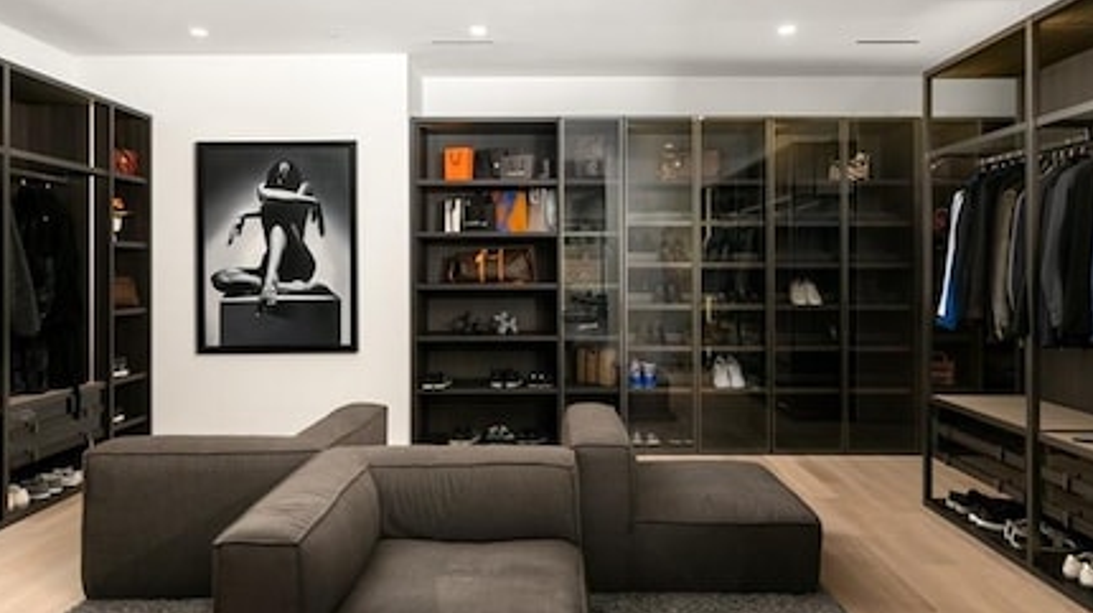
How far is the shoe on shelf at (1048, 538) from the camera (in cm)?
351.8
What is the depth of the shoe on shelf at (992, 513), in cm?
382.6
